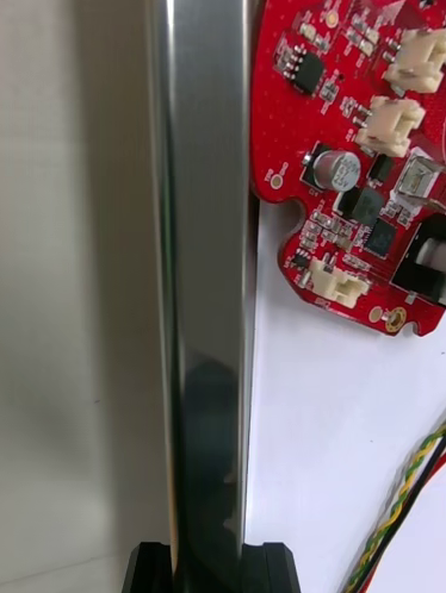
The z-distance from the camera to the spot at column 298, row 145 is 0.101 m.
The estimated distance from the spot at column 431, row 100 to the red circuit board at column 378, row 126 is 0.014 m.
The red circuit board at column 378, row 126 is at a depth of 0.104 m.
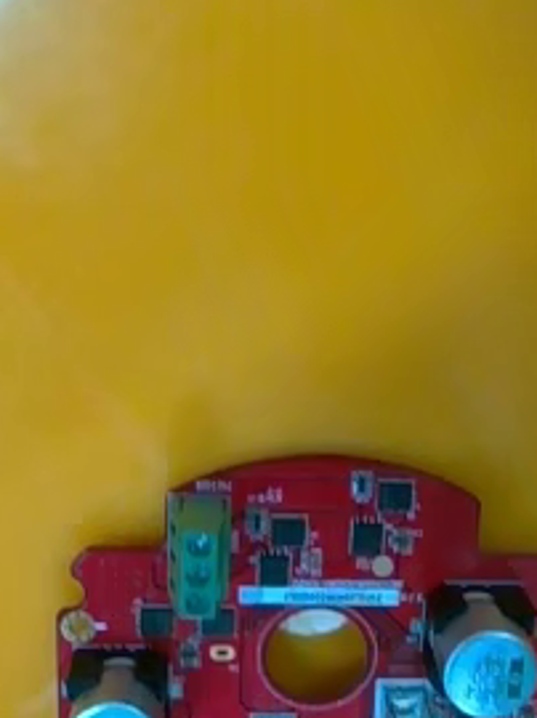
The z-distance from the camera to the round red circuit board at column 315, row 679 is 0.191 m.
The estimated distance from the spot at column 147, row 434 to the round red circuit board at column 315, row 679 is 0.056 m.
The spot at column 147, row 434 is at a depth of 0.177 m.
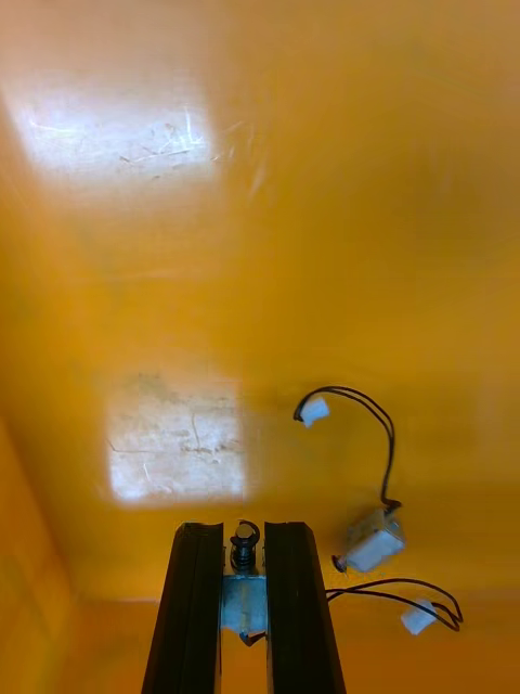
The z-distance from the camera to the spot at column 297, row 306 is 0.120 m.
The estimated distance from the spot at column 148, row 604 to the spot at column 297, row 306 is 0.139 m.
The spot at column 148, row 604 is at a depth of 0.171 m.
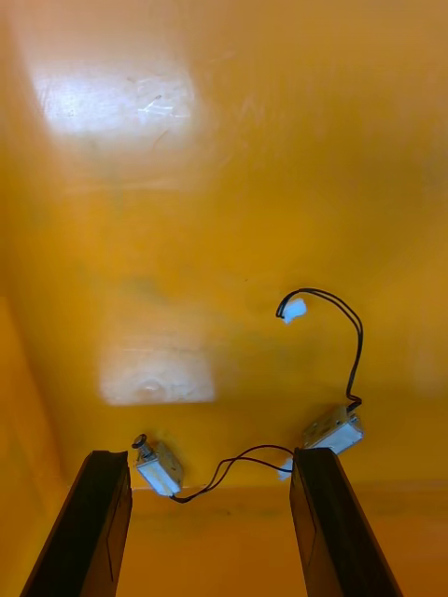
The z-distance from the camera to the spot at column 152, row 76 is 0.104 m.
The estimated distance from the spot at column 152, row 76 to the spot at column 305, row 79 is 0.044 m.
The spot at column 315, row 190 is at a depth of 0.115 m.
